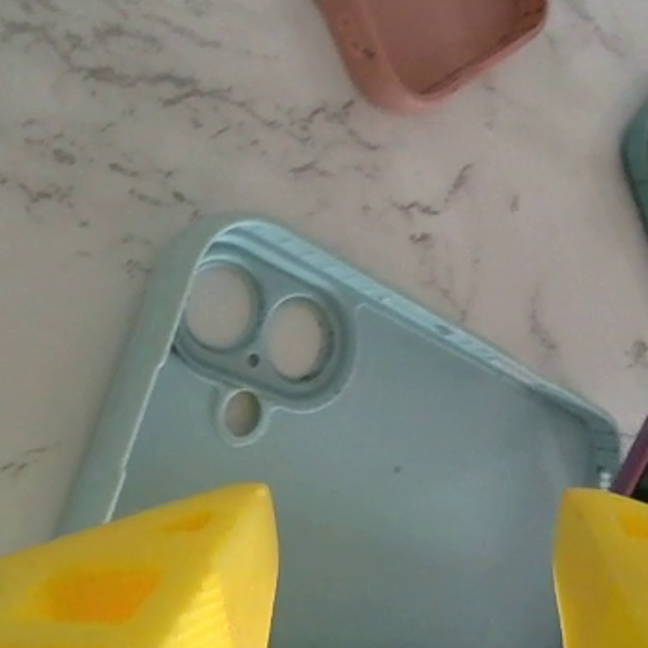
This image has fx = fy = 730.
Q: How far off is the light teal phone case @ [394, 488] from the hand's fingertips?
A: The gap is 63 millimeters.
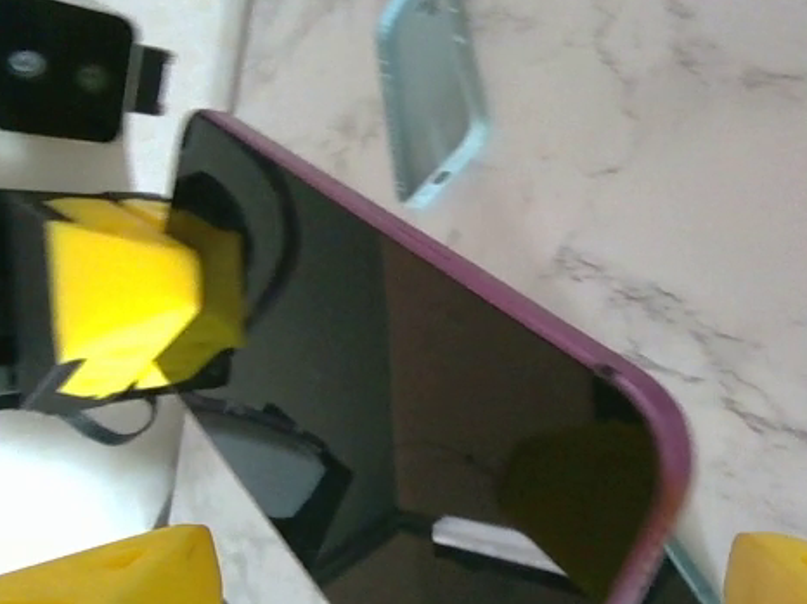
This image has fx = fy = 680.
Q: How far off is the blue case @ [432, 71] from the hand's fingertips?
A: The gap is 339 millimeters.
